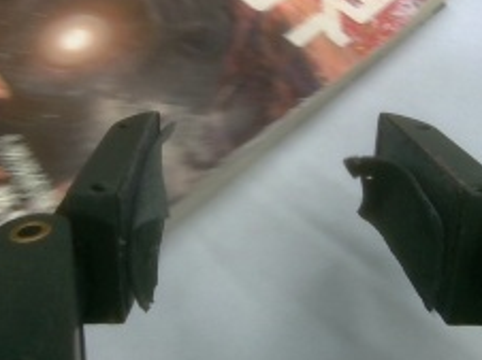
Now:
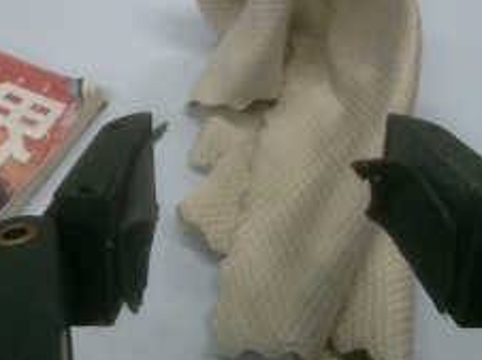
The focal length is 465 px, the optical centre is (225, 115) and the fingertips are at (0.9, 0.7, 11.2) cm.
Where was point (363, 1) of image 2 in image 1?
out of view
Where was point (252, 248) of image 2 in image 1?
out of view
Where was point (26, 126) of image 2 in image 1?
[345, 2]
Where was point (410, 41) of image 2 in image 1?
out of view
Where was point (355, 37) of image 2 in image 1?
out of view
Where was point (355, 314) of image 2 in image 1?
out of view
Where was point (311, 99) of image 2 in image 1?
out of view
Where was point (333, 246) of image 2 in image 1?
out of view
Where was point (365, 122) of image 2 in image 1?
out of view
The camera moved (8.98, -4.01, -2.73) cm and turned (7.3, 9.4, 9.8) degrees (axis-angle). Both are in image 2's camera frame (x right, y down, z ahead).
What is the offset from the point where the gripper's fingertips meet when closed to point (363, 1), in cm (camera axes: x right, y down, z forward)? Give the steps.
In image 1: out of view, so can't triangulate
Depth by eye ≈ 17.9 cm
Right of the camera = (x - centre x) * depth / focal length = (363 - 225) * 17.9 / 465 = 5.3 cm
Down from the camera = (y - centre y) * depth / focal length = (1 - 115) * 17.9 / 465 = -4.4 cm
Offset = (right, down, depth) - fingertips = (5.3, -4.4, 17.9) - (0.9, 0.7, 11.2) = (4.4, -5.1, 6.7) cm
If I closed now, would that point be between the fingertips? no
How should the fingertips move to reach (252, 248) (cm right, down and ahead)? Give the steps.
In image 1: out of view, so can't triangulate
Depth by eye ≈ 15.4 cm
Right of the camera = (x - centre x) * depth / focal length = (252 - 225) * 15.4 / 465 = 0.9 cm
Down from the camera = (y - centre y) * depth / focal length = (248 - 115) * 15.4 / 465 = 4.4 cm
Offset = (right, down, depth) - fingertips = (0.9, 4.4, 15.4) - (0.9, 0.7, 11.2) = (0.0, 3.7, 4.2) cm
If I closed now, would that point be between the fingertips? no
